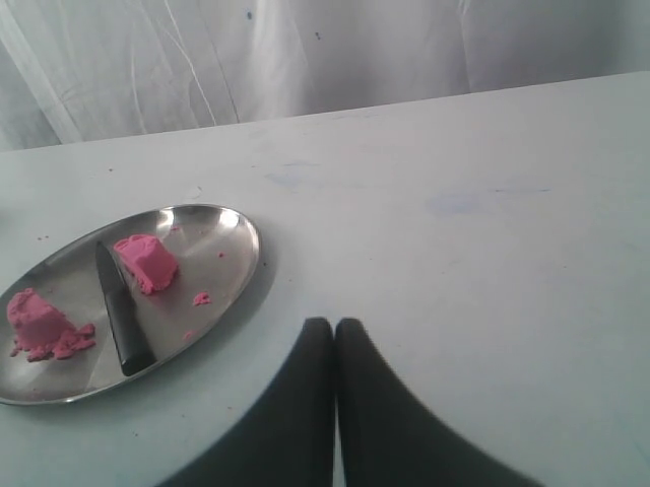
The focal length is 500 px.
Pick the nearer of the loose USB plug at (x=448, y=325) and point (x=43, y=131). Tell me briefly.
I can't see the loose USB plug here.
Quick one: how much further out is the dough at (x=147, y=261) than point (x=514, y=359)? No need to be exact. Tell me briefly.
Roughly 127 mm.
